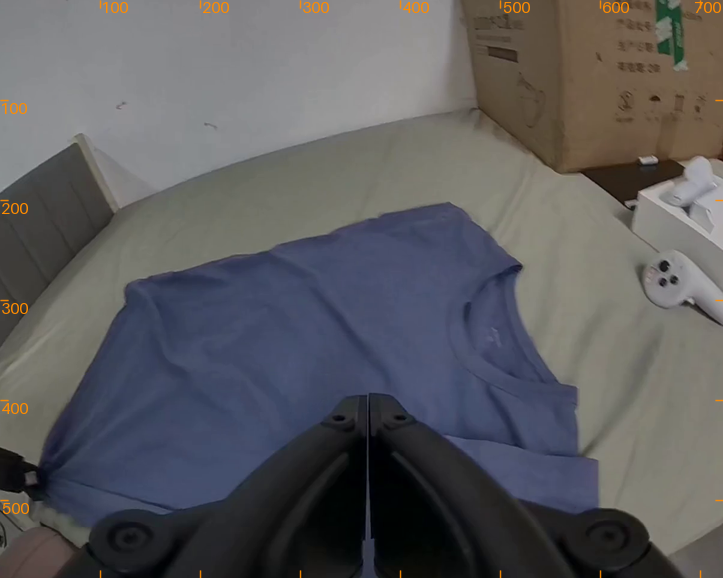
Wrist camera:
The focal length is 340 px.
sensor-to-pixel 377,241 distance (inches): 20.2
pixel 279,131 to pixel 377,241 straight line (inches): 31.8
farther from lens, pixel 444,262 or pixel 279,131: pixel 279,131
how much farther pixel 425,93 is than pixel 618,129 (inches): 20.3
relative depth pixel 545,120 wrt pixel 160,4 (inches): -6.8
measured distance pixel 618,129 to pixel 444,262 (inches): 18.7
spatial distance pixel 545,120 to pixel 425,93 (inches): 22.2
